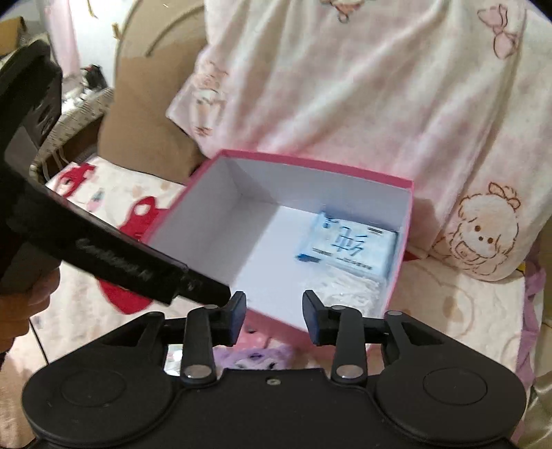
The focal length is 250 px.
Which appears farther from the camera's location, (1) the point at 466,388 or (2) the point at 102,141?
(2) the point at 102,141

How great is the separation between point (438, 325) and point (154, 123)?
0.648 m

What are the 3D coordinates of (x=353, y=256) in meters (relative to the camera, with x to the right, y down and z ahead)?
(0.103, 0.020, 0.322)

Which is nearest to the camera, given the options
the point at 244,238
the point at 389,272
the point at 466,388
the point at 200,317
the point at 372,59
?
the point at 466,388

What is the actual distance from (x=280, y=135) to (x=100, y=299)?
1.345 feet

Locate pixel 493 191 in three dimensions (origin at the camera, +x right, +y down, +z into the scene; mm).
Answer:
(250, -56, 211)

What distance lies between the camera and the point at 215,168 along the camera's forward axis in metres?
0.371

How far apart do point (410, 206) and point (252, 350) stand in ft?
0.769

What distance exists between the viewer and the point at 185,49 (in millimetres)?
430

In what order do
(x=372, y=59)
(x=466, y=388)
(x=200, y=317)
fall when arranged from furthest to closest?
(x=372, y=59) > (x=200, y=317) > (x=466, y=388)

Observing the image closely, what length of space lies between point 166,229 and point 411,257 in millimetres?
331

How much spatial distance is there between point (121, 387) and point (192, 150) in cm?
47.8

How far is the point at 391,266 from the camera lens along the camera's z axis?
1.016 feet

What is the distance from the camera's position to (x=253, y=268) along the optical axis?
1.173ft

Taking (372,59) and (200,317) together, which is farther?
(372,59)

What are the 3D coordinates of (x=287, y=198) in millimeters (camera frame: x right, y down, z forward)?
(21, -66, 394)

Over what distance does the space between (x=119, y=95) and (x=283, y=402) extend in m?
0.868

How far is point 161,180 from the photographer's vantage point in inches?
21.36

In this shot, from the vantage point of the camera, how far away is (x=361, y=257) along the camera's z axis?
0.320 meters

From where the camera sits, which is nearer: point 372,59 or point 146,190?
point 372,59

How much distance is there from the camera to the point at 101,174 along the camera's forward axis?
652mm

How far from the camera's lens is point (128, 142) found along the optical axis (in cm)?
58.1

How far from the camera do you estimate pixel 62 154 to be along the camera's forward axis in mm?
1020
